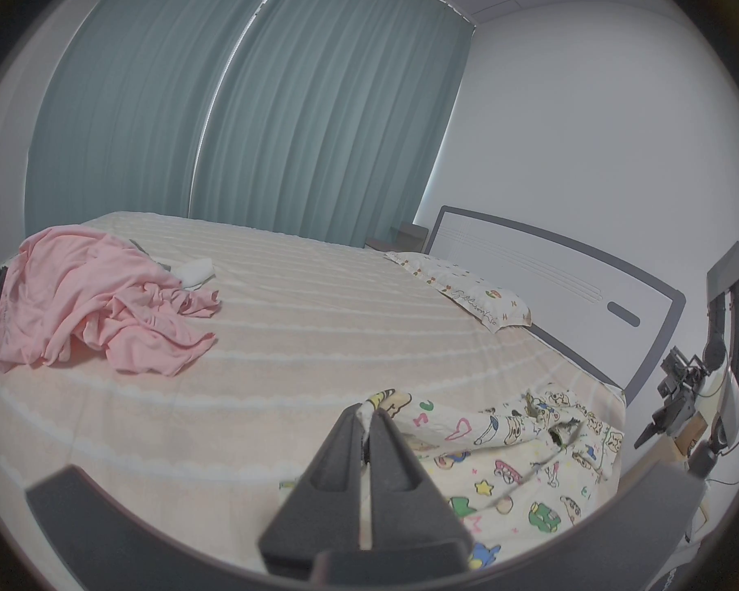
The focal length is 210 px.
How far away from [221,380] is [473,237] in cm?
136.2

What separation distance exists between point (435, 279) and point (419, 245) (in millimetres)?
768

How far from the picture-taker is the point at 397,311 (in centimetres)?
55.6

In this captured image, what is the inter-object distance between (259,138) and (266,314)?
4.164 feet

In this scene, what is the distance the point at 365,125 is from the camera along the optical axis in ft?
4.041

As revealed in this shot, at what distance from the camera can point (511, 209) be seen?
996 millimetres

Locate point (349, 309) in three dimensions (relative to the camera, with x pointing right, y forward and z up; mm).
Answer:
(-45, 477, -32)

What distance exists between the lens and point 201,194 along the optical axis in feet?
3.242

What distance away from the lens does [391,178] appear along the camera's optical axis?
60.98 inches

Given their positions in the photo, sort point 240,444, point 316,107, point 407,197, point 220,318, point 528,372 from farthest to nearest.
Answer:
point 407,197 > point 316,107 > point 528,372 > point 220,318 > point 240,444

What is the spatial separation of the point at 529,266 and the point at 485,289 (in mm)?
376

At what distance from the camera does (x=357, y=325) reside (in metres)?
0.421

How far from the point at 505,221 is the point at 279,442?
131.9 centimetres

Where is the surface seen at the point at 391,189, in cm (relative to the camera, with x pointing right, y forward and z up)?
(18.3, 159.1, 85.2)

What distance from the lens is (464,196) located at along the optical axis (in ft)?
4.247

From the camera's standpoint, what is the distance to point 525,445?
0.212m

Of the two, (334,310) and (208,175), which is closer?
(334,310)

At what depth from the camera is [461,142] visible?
131.6 centimetres

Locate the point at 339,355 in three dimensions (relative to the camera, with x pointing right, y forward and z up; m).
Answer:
(-0.047, 0.319, -0.093)

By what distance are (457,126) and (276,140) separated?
53.48 inches

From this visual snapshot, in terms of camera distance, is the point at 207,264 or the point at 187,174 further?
the point at 187,174

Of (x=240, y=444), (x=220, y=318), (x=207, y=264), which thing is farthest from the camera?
(x=207, y=264)

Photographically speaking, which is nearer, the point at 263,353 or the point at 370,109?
the point at 263,353
